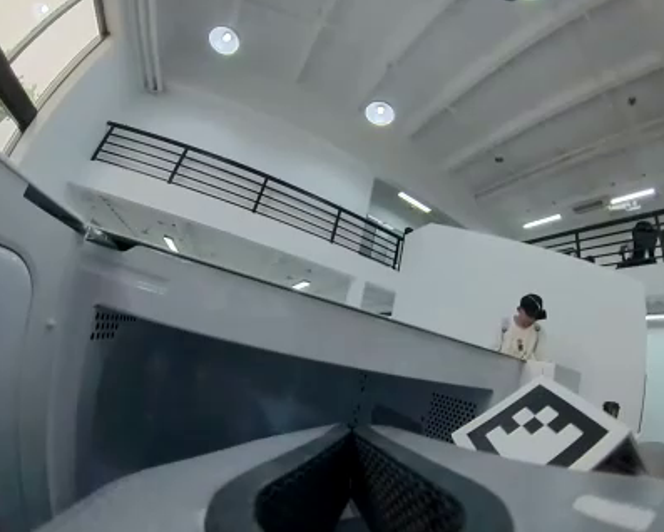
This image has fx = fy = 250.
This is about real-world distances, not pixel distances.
The point at 420,306 lies at a distance from the point at 547,186 of about 4.81 m.
Looking through the camera, the point at 547,186 is about 4.90 m away.
In the real scene, the point at 465,253 and the point at 546,255 are separated by 1.17 m, point to point.
In this image, the depth of the point at 465,253 is roughly 3.40 m.
The point at 206,109 sits 4.15 m from the camera.
In this photo, of the point at 546,255 and the point at 325,183, the more distant one is the point at 325,183.
